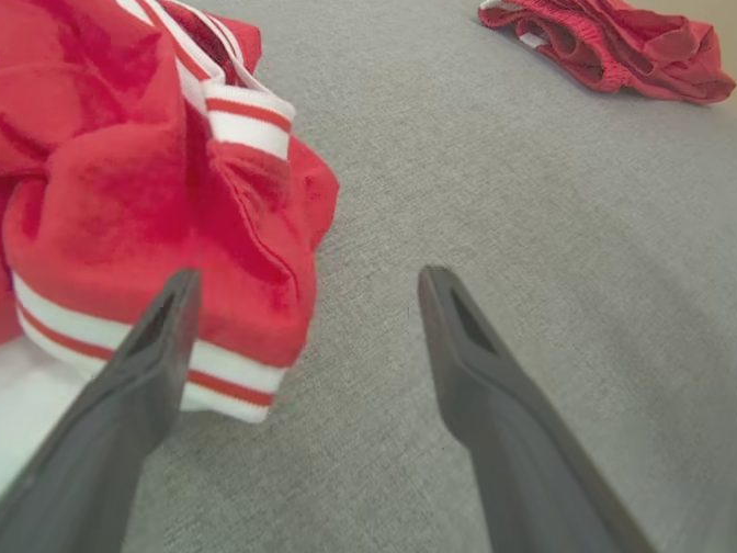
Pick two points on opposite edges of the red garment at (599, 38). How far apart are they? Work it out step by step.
Actual size ≈ 20.2 cm
Opposite edges: (491, 0), (734, 86)
Size in pixels = √((734 − 491)² + (86 − 0)²) = 258 px
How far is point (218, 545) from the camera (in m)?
0.148
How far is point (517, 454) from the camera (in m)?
0.070
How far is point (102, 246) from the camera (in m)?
0.118
